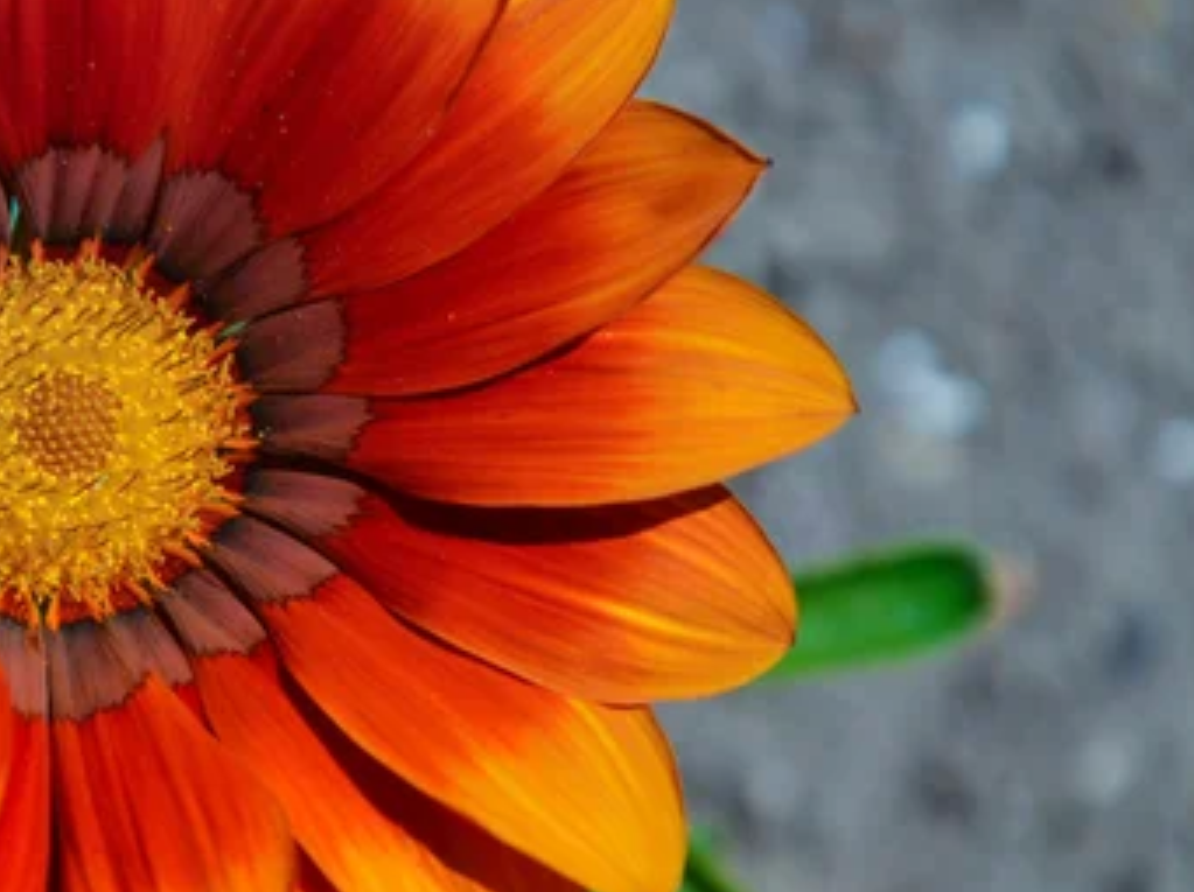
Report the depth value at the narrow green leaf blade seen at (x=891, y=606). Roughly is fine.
It's 0.23m away.
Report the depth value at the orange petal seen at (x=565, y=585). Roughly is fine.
It's 0.17m away.
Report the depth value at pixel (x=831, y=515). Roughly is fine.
It's 0.28m away.
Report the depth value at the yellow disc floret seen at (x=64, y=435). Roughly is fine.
It's 0.18m away.
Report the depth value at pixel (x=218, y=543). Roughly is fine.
It's 0.18m away.
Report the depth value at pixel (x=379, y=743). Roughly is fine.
It's 0.17m away.
